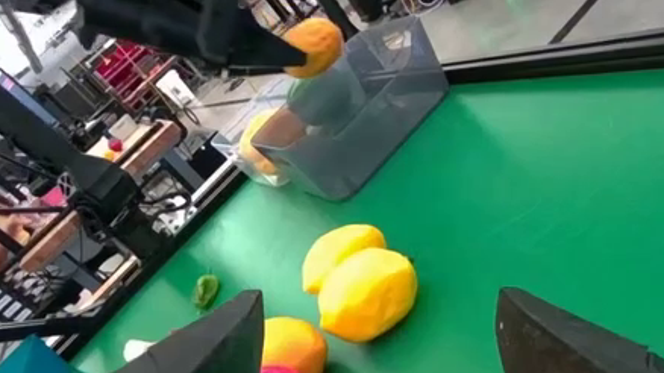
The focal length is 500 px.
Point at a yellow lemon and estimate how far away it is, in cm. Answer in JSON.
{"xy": [367, 297], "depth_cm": 31.0}
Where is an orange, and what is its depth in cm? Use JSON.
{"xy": [313, 35], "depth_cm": 51.9}
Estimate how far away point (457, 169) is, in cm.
42.1
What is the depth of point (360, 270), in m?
0.319
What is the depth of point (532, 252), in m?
0.300
